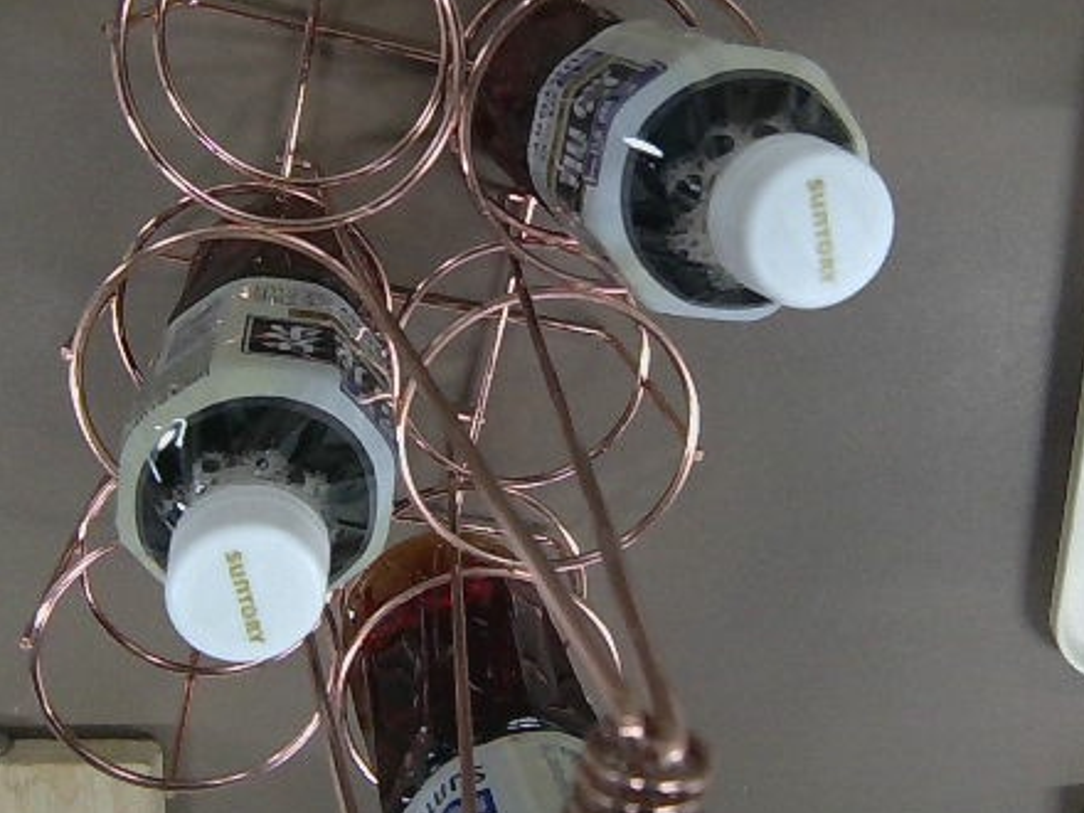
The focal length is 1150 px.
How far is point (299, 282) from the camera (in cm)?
32.9
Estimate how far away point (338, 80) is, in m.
0.40
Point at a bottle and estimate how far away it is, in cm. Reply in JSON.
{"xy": [708, 158], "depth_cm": 23.4}
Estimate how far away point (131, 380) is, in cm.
42.7
